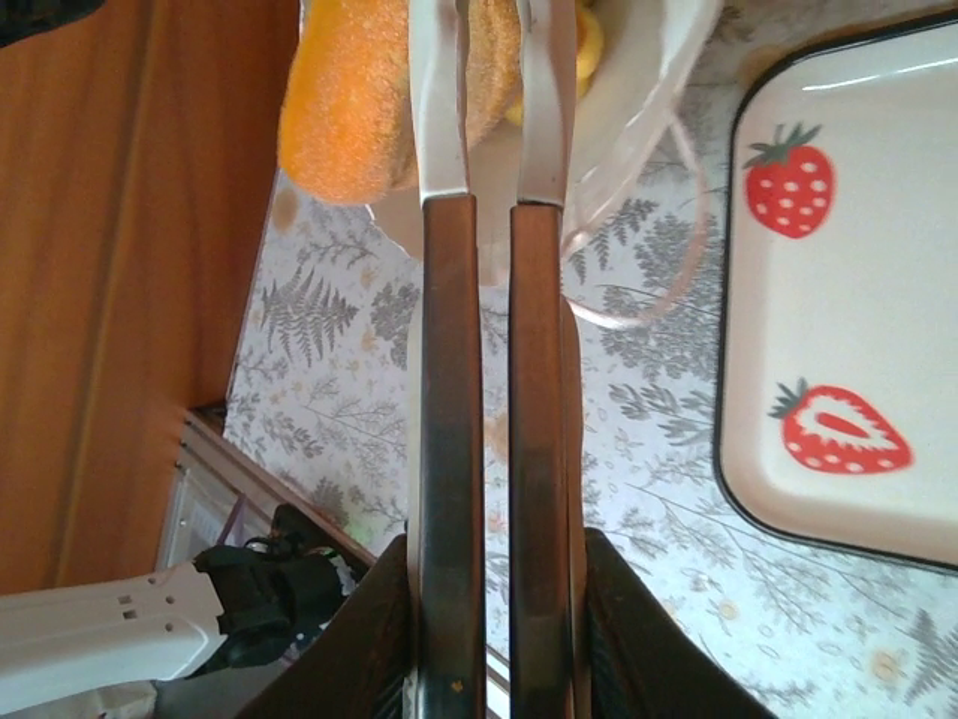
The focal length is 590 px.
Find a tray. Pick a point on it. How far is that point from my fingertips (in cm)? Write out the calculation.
Where the fingertips would meet: at (493, 560), depth ≈ 9.6 cm
Tray: at (836, 442), depth ≈ 30.9 cm
Forward = object depth − fingertip depth = 30.9 − 9.6 = 21.3 cm
Right of the fingertips ≈ 18.8 cm
Down from the fingertips ≈ 0.9 cm
Straight-line distance = √(forward² + right² + down²) = √(21.3² + 18.8² + 0.9²) = 28.4 cm
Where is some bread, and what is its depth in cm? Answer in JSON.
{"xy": [348, 150], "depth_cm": 16.6}
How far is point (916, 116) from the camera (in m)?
0.291
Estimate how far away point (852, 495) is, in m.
0.304
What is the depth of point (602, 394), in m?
0.395
